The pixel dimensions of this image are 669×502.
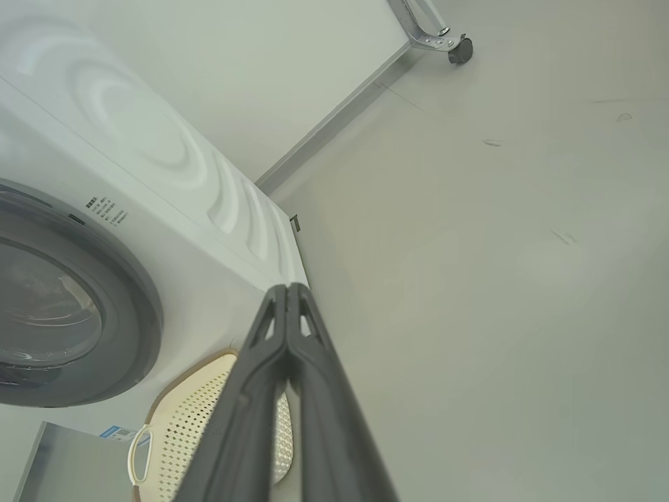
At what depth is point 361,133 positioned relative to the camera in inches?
41.78

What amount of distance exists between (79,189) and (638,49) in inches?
36.45

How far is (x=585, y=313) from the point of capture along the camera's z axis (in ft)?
1.516

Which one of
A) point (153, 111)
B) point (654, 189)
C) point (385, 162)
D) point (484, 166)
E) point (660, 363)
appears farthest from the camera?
point (385, 162)

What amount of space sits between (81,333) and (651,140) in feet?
3.188

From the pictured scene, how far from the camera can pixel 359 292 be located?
70.3 centimetres

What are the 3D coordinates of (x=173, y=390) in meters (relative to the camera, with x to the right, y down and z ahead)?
(-0.324, 0.282, 0.660)

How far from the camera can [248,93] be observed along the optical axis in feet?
3.179

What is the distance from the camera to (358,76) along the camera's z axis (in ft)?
3.443

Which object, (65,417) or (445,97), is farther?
(445,97)

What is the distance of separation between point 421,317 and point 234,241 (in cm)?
34.1

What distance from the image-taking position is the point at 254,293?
22.40 inches

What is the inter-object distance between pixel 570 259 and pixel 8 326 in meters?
0.925

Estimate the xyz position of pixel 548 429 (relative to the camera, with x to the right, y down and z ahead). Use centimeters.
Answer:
(24.2, 20.2, 41.6)

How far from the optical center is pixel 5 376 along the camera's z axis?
530mm

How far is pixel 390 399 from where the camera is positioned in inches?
21.31

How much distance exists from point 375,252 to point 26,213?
0.593 metres

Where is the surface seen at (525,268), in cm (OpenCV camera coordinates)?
(27.7, 2.5, 54.0)

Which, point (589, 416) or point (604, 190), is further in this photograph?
point (604, 190)

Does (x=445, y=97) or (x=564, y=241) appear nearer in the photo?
(x=564, y=241)

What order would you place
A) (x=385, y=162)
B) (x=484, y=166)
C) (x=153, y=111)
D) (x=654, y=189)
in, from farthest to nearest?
(x=385, y=162), (x=484, y=166), (x=153, y=111), (x=654, y=189)

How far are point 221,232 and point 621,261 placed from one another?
0.560 meters

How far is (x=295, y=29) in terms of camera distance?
3.020ft
